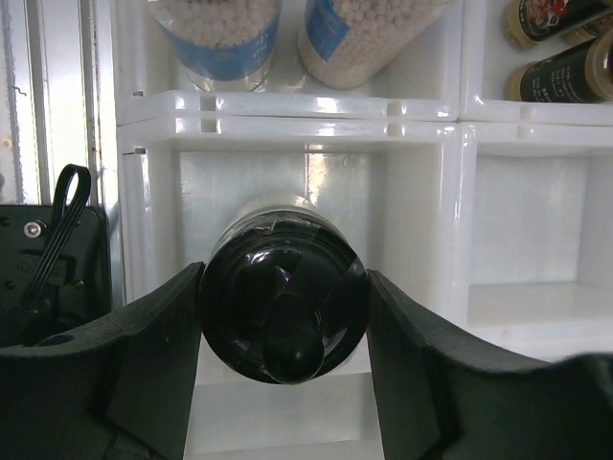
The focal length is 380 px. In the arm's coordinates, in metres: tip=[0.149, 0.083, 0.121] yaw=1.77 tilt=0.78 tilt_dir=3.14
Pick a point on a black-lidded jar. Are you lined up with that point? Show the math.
Black-lidded jar: at (285, 287)
Where the gripper would land, going straight down: (290, 276)
Gap right in the image ≈ -0.005 m
Gap up in the image ≈ 0.004 m
Image right, in the arm's axes = (cos(yaw), sin(yaw)) = (cos(1.77), sin(1.77)) = (-0.198, 0.980)
Image up, in the arm's axes = (-sin(yaw), cos(yaw)) = (-0.980, -0.198)
Move = gap right · image right + gap up · image up = -0.005 · (-0.198, 0.980) + 0.004 · (-0.980, -0.198) = (-0.003, -0.006) m
New position = tip + move = (0.149, 0.083) + (-0.003, -0.006) = (0.146, 0.077) m
Distance to move = √((-0.003)² + (-0.006)²) = 0.007 m
Lined up (within 0.02 m)? 0.007 < 0.02, so yes
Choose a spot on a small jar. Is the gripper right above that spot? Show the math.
Small jar: at (222, 38)
Where the gripper would land, going straight down: (290, 276)
Gap right in the image ≈ -0.025 m
Gap up in the image ≈ 0.093 m
Image right, in the arm's axes = (cos(yaw), sin(yaw)) = (cos(1.77), sin(1.77)) = (-0.198, 0.980)
Image up, in the arm's axes = (-sin(yaw), cos(yaw)) = (-0.980, -0.198)
Move = gap right · image right + gap up · image up = -0.025 · (-0.198, 0.980) + 0.093 · (-0.980, -0.198) = (-0.086, -0.043) m
New position = tip + move = (0.149, 0.083) + (-0.086, -0.043) = (0.063, 0.040) m
Distance to move = √((-0.086)² + (-0.043)²) = 0.096 m
Lined up (within 0.02 m)? 0.096 ≥ 0.02, so no
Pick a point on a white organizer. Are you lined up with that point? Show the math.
White organizer: at (418, 86)
Where the gripper would land, going straight down: (290, 276)
Gap right in the image ≈ 0.077 m
Gap up in the image ≈ 0.090 m
Image right, in the arm's axes = (cos(yaw), sin(yaw)) = (cos(1.77), sin(1.77)) = (-0.198, 0.980)
Image up, in the arm's axes = (-sin(yaw), cos(yaw)) = (-0.980, -0.198)
Move = gap right · image right + gap up · image up = 0.077 · (-0.198, 0.980) + 0.090 · (-0.980, -0.198) = (-0.103, 0.058) m
New position = tip + move = (0.149, 0.083) + (-0.103, 0.058) = (0.046, 0.141) m
Distance to move = √((-0.103)² + 0.058²) = 0.118 m
Lined up (within 0.02 m)? 0.118 ≥ 0.02, so no
